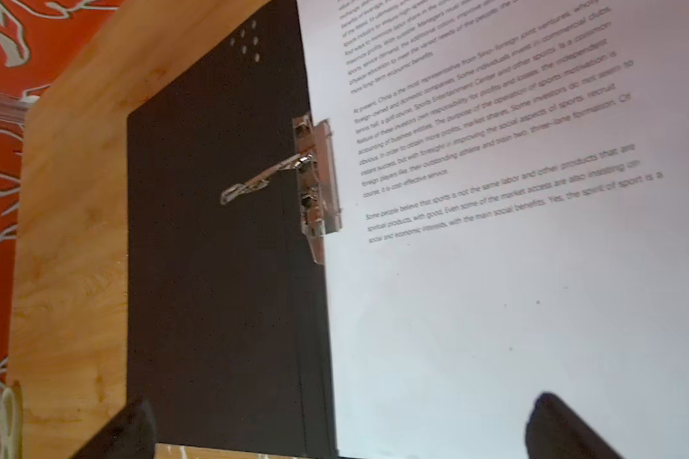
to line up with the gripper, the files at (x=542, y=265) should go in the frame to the left.
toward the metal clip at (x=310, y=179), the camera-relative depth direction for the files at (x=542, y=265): farther
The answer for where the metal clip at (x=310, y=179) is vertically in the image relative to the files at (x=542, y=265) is up.
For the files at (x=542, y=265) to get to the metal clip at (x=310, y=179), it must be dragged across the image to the left.
